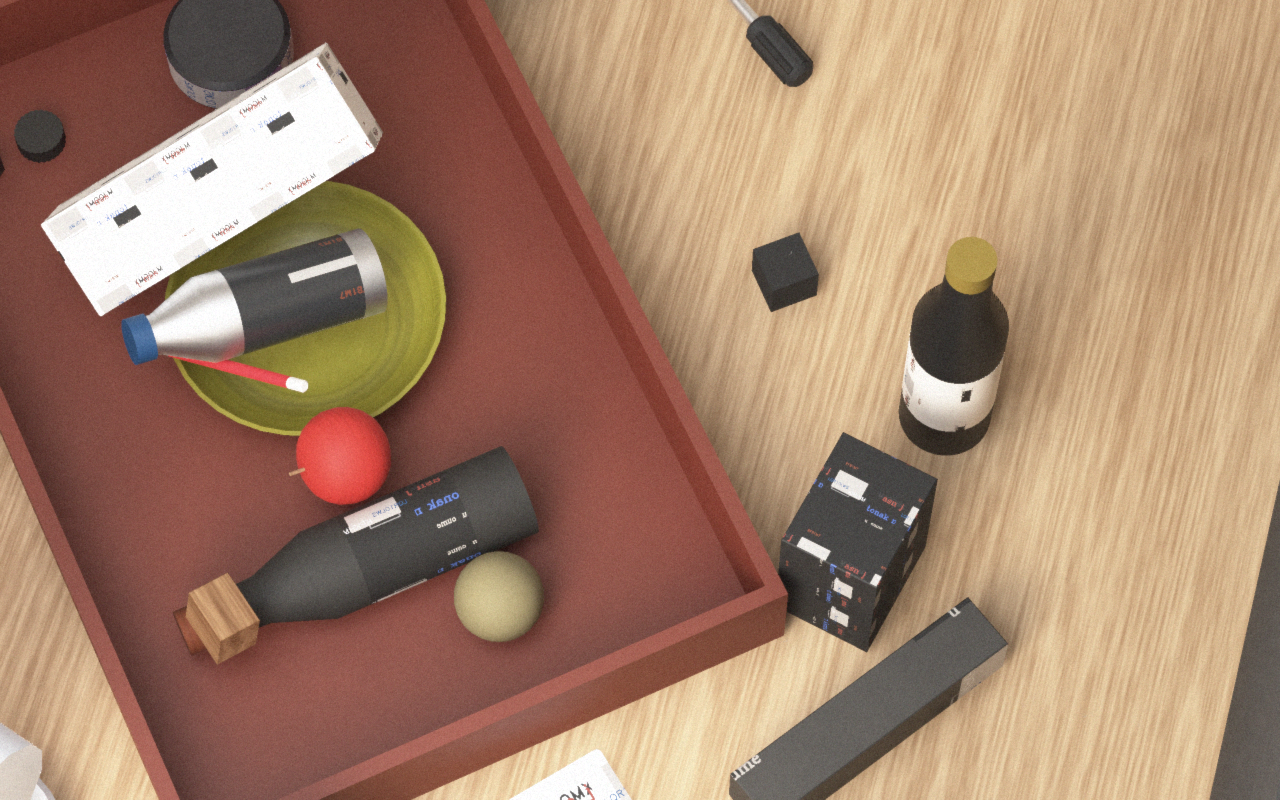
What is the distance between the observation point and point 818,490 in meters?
2.351

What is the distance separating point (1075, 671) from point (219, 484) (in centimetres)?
56.0

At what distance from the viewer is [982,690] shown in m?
2.423

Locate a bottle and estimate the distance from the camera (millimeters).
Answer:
[955,354], 2351 millimeters

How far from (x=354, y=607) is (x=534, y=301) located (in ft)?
0.829

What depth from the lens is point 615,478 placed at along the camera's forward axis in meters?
2.478

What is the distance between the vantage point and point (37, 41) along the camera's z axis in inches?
102.02

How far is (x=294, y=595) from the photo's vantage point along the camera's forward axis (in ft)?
7.855

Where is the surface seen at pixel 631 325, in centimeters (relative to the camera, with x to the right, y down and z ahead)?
(-0.5, -4.7, 244.5)

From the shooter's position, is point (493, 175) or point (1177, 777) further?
point (493, 175)

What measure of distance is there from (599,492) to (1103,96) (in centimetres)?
44.4

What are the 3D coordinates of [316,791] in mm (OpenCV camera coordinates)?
(-195, 236, 2319)

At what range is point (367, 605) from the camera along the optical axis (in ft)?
7.932

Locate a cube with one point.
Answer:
[785,272]

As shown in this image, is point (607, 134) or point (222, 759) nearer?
point (222, 759)

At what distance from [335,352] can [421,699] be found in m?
0.245

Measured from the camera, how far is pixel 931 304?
92.37 inches

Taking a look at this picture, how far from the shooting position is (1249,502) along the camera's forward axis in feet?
8.114
